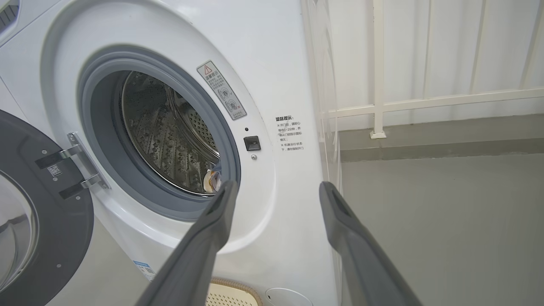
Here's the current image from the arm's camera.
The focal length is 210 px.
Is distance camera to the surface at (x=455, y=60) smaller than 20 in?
No
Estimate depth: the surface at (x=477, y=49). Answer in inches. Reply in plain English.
From the viewpoint of this photo, the surface at (x=477, y=49) is 31.1 in away.
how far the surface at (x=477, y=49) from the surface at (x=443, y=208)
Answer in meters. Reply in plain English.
distance from the surface at (x=477, y=49) to the surface at (x=443, y=208) is roughly 0.667 m
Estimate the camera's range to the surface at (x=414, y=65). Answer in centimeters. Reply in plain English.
In camera coordinates, the surface at (x=414, y=65) has a depth of 88.2 cm.
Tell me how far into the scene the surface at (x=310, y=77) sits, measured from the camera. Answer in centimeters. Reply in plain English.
From where the picture was taken, the surface at (x=310, y=77) is about 22.7 cm away.
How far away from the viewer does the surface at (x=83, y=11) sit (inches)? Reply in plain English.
From the lens, the surface at (x=83, y=11) is about 10.5 in away.
